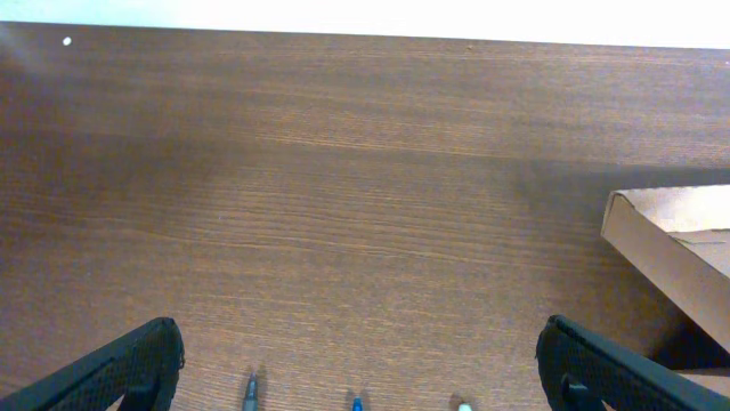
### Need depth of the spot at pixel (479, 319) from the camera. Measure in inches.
Approximately 11.7 inches.

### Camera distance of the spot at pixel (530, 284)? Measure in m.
Approximately 0.306 metres.

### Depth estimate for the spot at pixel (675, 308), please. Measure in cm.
Approximately 29.4 centimetres.

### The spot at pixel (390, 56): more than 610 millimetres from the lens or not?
No.

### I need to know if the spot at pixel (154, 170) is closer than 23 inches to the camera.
Yes.

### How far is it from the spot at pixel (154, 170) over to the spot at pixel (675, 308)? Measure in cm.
Approximately 47.5 centimetres.

